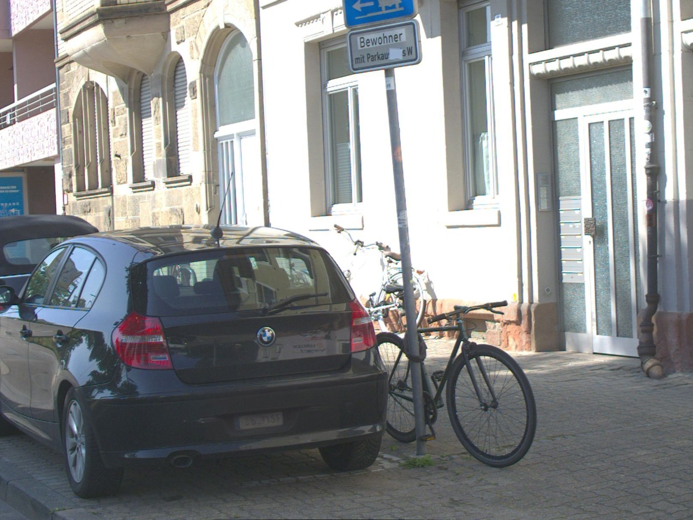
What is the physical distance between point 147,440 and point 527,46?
7075 millimetres

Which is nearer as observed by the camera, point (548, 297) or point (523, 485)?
point (523, 485)

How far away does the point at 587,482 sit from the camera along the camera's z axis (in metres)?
7.82

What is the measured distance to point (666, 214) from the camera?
11454 mm

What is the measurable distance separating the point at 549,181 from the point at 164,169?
11.5 m

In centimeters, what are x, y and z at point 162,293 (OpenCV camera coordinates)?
(-94, 17, 758)

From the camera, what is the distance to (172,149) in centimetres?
2270

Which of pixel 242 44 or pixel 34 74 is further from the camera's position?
pixel 34 74

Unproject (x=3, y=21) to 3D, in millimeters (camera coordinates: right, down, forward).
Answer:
(-7584, -5239, 32642)

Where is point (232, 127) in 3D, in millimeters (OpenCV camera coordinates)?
(-1591, -1839, 20664)

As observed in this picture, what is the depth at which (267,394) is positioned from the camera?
24.5 feet

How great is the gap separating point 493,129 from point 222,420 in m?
7.80

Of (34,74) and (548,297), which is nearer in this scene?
(548,297)

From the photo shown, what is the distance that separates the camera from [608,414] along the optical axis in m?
9.97

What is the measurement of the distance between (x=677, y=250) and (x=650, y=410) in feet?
6.09

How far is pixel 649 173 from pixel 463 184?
2.72m

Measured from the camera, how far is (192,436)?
7.38 meters

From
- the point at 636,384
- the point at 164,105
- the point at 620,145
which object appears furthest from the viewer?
the point at 164,105

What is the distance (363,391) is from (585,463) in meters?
1.47

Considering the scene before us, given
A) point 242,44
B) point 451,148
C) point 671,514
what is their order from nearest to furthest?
point 671,514 < point 451,148 < point 242,44

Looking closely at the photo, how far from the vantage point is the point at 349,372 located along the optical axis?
768cm

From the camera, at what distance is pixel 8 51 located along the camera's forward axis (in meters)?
36.9

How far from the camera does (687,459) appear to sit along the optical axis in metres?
8.15
